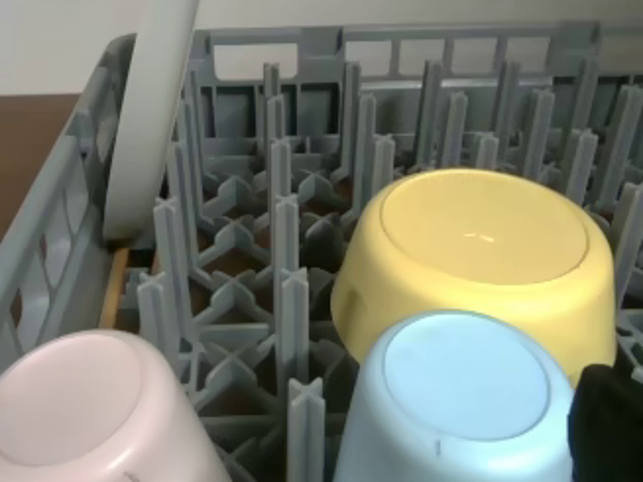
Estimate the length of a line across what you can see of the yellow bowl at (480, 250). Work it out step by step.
True size ≈ 10.2 cm
Edge pixels: (345, 256), (615, 288)
Apparent size = √((615 − 345)² + (288 − 256)²) = 272 px
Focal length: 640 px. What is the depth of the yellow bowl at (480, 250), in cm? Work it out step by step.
Depth = focal length × true size ÷ apparent size = 640 × 10.2 ÷ 272 = 24.0 cm
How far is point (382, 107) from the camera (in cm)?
48.9
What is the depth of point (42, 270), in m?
0.26
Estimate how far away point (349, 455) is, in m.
0.18
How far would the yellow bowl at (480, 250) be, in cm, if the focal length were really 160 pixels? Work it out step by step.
Depth = focal length × true size ÷ apparent size = 160 × 10.2 ÷ 272 = 6.0 cm
